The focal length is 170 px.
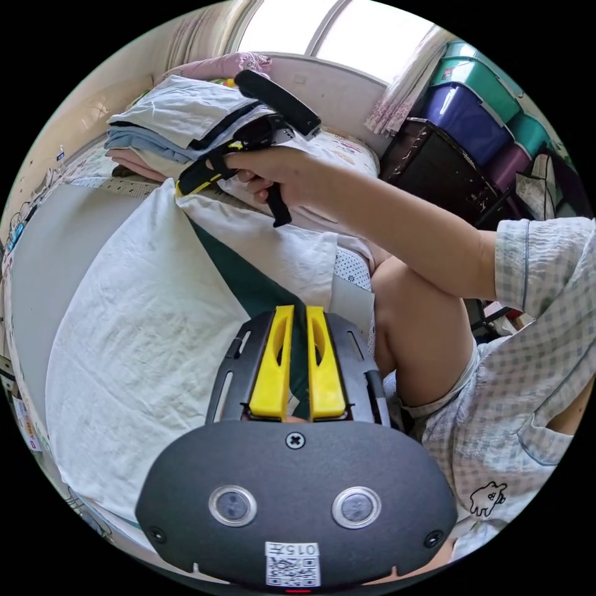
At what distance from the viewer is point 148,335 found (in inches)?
5.66

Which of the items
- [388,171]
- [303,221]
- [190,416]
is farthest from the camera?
[388,171]

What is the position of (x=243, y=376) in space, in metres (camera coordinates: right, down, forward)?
(-0.026, 0.033, 0.072)

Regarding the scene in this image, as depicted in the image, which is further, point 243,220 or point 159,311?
point 243,220

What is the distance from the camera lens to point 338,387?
68 mm

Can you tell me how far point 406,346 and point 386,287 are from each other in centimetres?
10.8

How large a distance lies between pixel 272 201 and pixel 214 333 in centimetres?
17.3

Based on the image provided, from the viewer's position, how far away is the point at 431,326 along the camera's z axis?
0.23 meters

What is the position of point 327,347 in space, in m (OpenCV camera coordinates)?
(0.014, 0.023, 0.088)

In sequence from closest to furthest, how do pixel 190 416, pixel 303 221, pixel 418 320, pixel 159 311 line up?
1. pixel 190 416
2. pixel 159 311
3. pixel 418 320
4. pixel 303 221

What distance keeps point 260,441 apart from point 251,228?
0.930 ft

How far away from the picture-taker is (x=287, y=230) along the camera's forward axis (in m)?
0.27

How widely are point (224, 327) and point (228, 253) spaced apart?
95mm

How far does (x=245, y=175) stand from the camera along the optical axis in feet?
0.56

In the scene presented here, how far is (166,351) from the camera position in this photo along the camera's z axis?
0.475 ft

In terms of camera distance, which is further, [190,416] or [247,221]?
[247,221]

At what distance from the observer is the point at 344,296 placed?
0.24 metres

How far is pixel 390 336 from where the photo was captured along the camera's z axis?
0.28m

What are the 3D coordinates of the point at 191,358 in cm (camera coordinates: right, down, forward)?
(-11.1, 5.6, 15.1)

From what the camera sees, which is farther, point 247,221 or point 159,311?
point 247,221

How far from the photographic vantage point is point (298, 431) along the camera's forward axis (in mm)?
48

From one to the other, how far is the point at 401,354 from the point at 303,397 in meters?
0.21

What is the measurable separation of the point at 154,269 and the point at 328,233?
26.9cm
